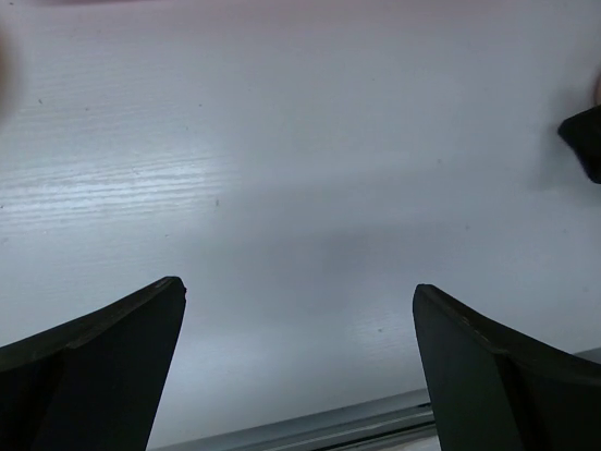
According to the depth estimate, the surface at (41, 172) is three hundred six millimetres from the camera.
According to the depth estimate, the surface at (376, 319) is three hundred fifty-four millimetres from the camera.
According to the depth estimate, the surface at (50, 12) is three hundred two millimetres from the camera.
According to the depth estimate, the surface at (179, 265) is three hundred twenty-four millimetres from the camera.
